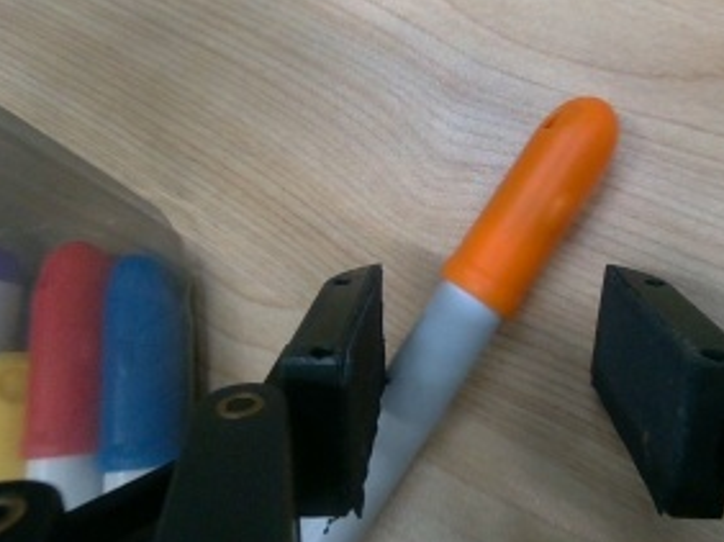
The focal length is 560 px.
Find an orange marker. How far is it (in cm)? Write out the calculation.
Pixel: (494, 265)
Edges: (419, 323), (474, 359)
Size in the image = √((474 − 419)² + (359 − 323)²) = 66 px
Physical size ≈ 1.3 cm
Distance = focal length × physical size ÷ size in the image = 560 × 1.3 ÷ 66 = 11.0 cm
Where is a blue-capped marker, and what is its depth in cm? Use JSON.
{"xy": [147, 350], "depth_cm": 11.8}
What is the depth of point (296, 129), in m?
0.141
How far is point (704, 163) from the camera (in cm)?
11.6
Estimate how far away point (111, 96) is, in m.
0.158
